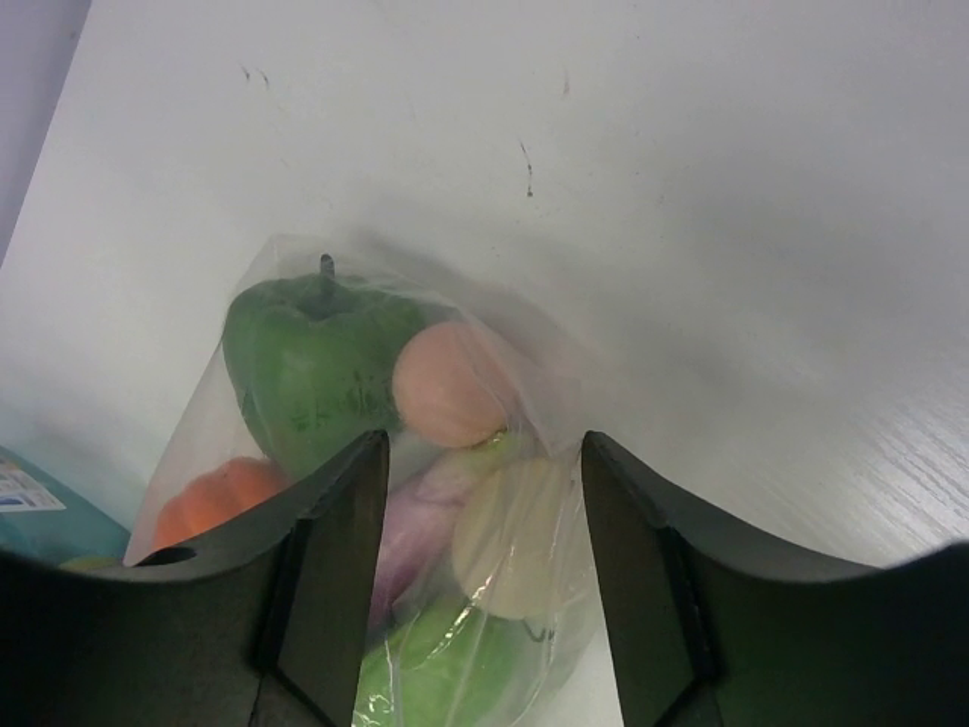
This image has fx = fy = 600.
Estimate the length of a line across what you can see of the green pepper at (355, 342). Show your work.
Real size ~ 8.3 cm
Endpoints: (238, 401), (420, 310)
Apparent size = sqrt((420 - 238)**2 + (401 - 310)**2) = 203 px
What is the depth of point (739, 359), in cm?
20.1
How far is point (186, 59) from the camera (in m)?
0.37
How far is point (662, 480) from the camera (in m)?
0.11
